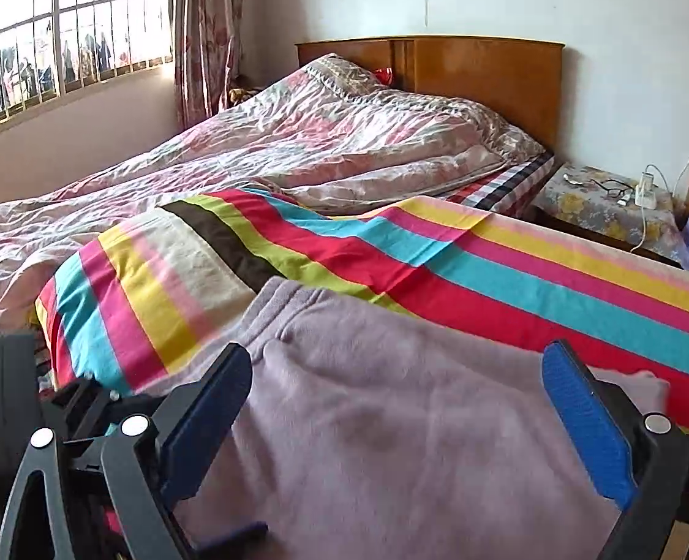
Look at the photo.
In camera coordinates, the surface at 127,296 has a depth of 40.9 centimetres.
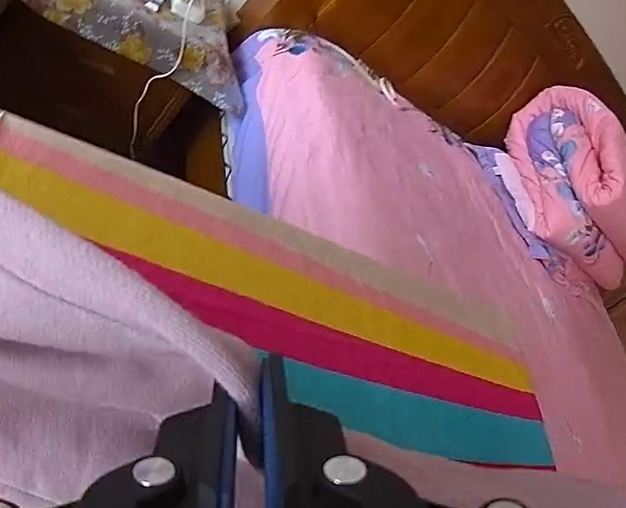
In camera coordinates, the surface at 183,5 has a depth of 103.5 centimetres.
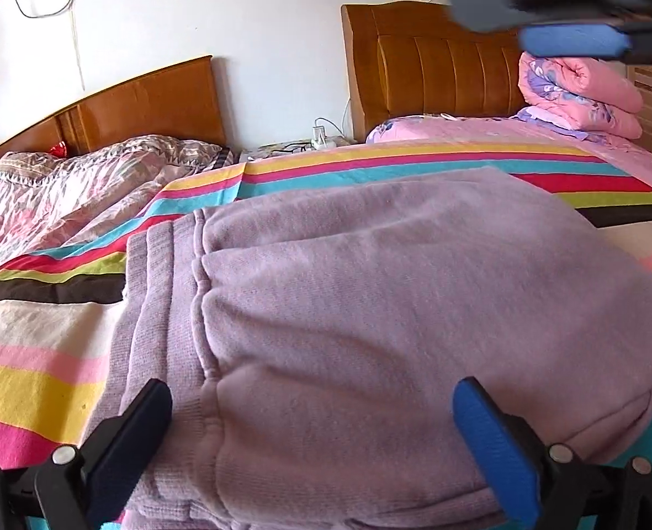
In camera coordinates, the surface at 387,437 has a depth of 9.2 centimetres.
